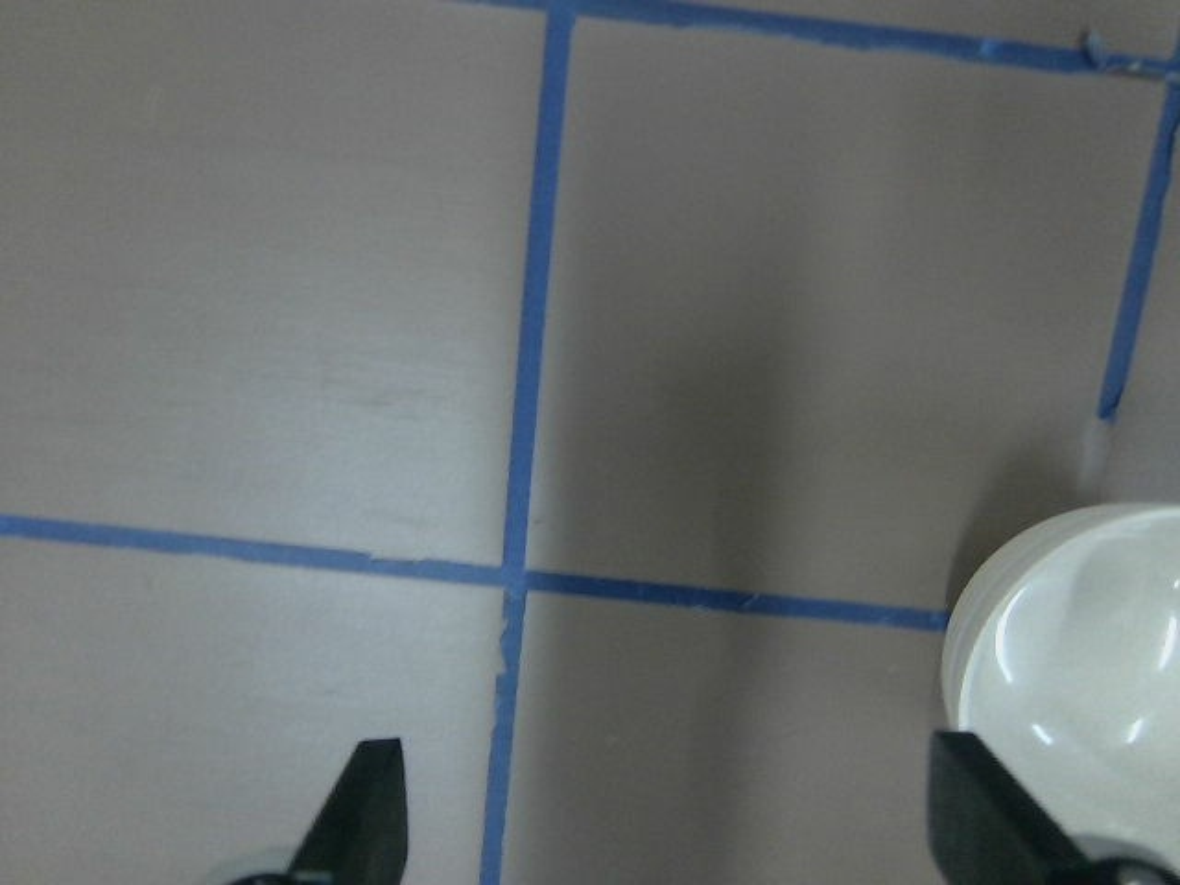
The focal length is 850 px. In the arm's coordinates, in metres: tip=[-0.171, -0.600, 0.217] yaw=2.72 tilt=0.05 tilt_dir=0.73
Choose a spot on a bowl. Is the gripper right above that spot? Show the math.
Bowl: pixel (1090, 637)
Spot straight below the gripper: (637, 498)
Gap right in the picture ≈ 0.201 m
Gap up in the picture ≈ -0.067 m
Picture right, in the arm's axes = (cos(yaw), sin(yaw)) = (cos(2.72), sin(2.72)) = (-0.912, 0.409)
Picture up, in the arm's axes = (-sin(yaw), cos(yaw)) = (-0.409, -0.912)
Move = gap right × picture right + gap up × picture up = 0.201 × (-0.912, 0.409) + (-0.067) × (-0.409, -0.912) = (-0.156, 0.143) m
Target = tip + move = (-0.171, -0.600) + (-0.156, 0.143) = (-0.327, -0.457) m
Length of the move = √((-0.156)² + 0.143²) = 0.212 m
Lined up (within 0.02 m)? 0.212 ≥ 0.02, so no
